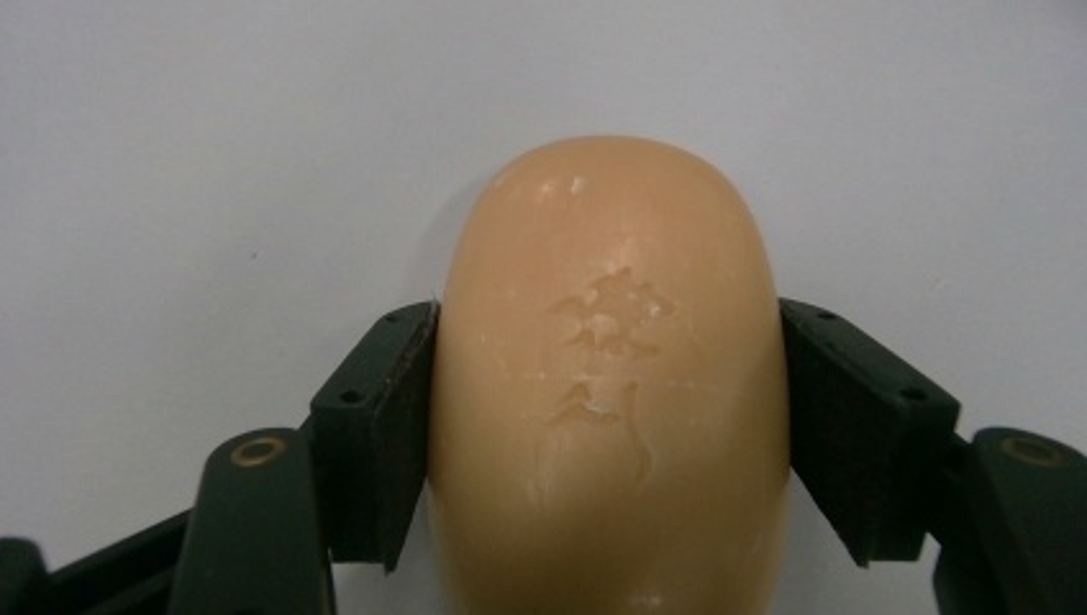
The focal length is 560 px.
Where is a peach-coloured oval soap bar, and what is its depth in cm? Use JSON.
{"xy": [608, 411], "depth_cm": 7.1}
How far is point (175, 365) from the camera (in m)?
0.11
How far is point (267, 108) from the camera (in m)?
0.13
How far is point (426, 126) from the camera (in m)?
0.12
